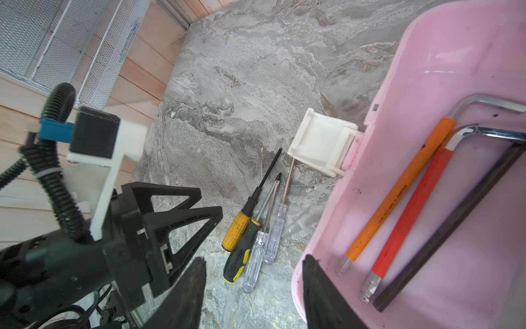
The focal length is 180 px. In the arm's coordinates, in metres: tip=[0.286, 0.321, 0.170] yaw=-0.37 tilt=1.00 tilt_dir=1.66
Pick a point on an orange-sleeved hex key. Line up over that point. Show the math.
Orange-sleeved hex key: at (446, 124)
Spot straight below the gripper: (319, 253)
Offset right in the image ≈ 0.132 m
Offset up in the image ≈ 0.106 m
Image right, in the arm's axes = (cos(yaw), sin(yaw)) = (cos(-0.37), sin(-0.37)) = (0.932, -0.362)
Image up, in the arm's axes = (-sin(yaw), cos(yaw)) = (0.362, 0.932)
Move = offset right × image right + offset up × image up = 0.132 × (0.932, -0.362) + 0.106 × (0.362, 0.932) = (0.161, 0.051) m
New position = tip + move = (0.286, 0.321) + (0.161, 0.051) = (0.447, 0.372) m
Length of the move = √(0.161² + 0.051²) = 0.169 m
Already lined up (within 0.02 m)? 0.169 ≥ 0.02, so no
